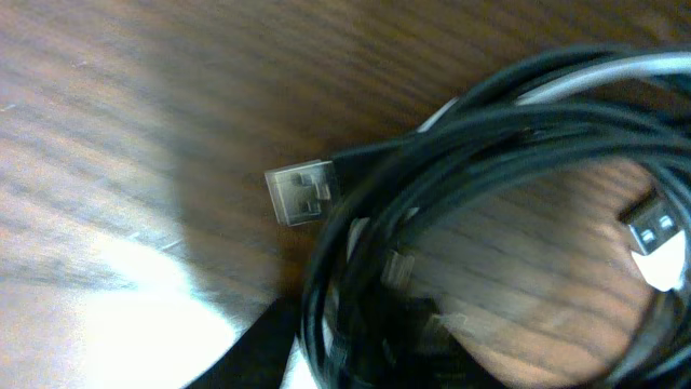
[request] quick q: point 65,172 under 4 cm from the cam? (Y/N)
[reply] N
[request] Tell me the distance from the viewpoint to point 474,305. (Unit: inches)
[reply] 4.1 in
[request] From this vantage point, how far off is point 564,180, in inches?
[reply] 3.8 in
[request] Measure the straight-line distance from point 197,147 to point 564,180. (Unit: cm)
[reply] 9.6 cm
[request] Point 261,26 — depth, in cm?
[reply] 7.8 cm
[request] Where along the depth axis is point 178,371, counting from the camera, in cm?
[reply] 9.9 cm
